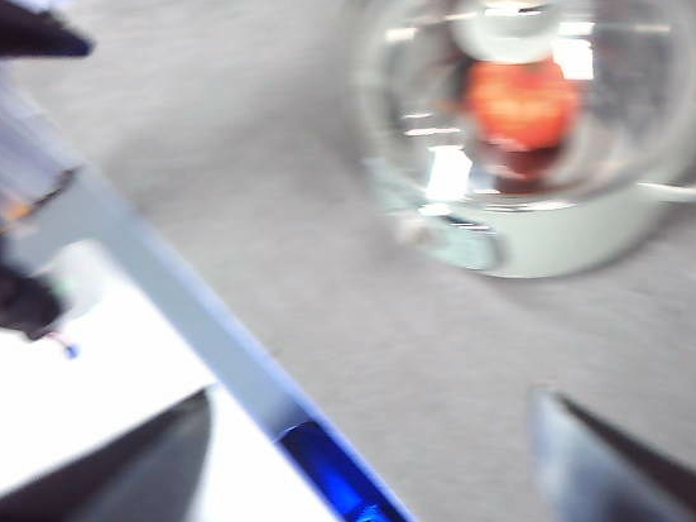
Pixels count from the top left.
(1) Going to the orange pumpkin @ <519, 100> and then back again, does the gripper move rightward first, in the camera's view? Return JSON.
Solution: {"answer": "yes"}
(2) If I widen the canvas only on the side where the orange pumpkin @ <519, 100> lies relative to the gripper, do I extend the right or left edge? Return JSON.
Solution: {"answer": "right"}
